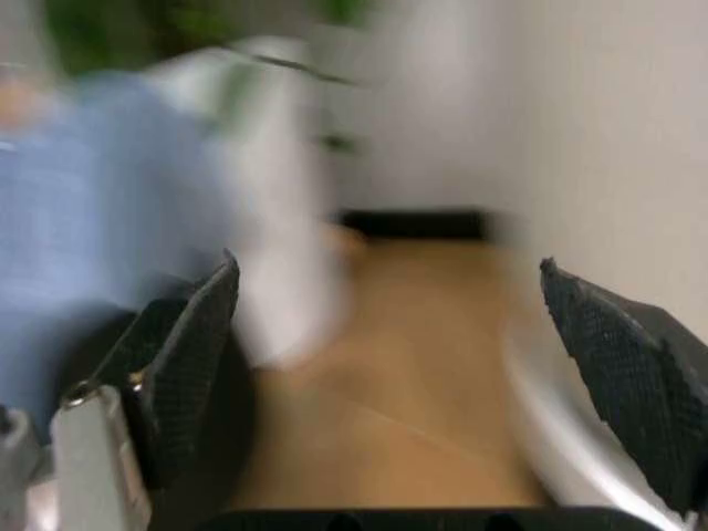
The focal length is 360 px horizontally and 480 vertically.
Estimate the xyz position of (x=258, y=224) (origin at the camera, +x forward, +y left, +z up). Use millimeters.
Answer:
(599, 154, 55)

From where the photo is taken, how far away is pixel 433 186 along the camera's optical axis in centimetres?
92.4

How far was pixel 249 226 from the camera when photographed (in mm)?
595

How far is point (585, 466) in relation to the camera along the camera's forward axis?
30.5 cm

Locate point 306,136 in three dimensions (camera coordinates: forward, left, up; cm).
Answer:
(57.7, 7.1, 15.9)

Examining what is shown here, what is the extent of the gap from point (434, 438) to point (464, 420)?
1.87 inches

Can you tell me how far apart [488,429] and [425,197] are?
55.4cm

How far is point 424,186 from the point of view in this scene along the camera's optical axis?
0.936m

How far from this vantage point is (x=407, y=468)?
0.470 metres

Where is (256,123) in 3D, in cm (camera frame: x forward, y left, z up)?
(53.3, 14.1, 16.2)

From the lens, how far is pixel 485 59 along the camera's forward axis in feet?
2.458

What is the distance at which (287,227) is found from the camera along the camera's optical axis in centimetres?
60.5

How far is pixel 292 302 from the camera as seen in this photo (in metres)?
0.636

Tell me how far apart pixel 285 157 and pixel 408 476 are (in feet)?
1.289

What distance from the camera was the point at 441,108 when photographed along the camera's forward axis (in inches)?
33.26

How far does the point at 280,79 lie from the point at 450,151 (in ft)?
1.595

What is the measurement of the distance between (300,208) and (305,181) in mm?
35
